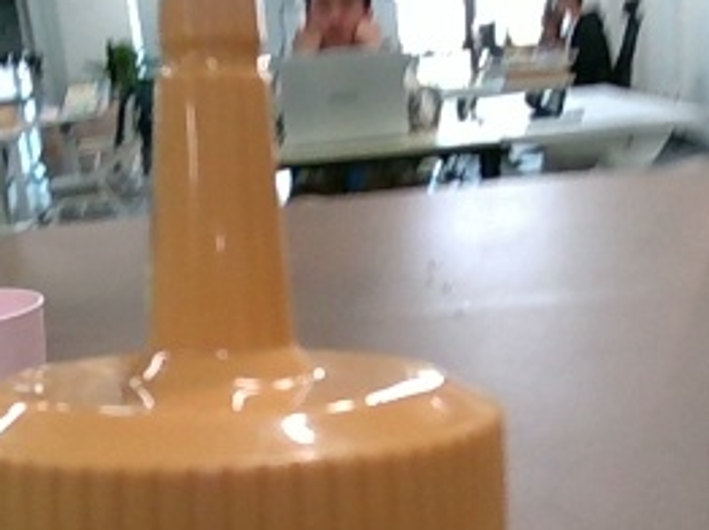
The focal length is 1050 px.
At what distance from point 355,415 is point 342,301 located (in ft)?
2.75

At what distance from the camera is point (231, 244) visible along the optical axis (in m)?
0.10

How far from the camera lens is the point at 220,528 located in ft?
0.25

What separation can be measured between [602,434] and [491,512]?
0.48 m

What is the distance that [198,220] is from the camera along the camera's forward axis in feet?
0.32

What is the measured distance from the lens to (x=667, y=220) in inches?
46.10

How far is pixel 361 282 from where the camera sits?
99.5 centimetres

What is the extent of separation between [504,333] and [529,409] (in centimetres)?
17.1

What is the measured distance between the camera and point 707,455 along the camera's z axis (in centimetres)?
51.3

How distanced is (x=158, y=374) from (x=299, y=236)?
3.969 feet

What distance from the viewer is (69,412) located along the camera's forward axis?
85 millimetres

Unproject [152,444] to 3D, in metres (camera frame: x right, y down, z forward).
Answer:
(-0.015, 0.014, 0.079)

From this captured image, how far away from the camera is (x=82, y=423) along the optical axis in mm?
83

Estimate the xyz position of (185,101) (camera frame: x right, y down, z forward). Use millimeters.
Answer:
(-15, -15, 97)

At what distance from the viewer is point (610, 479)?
49.7 centimetres

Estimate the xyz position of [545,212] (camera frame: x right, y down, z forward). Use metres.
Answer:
(0.236, -0.063, 1.318)

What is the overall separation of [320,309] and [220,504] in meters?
0.83
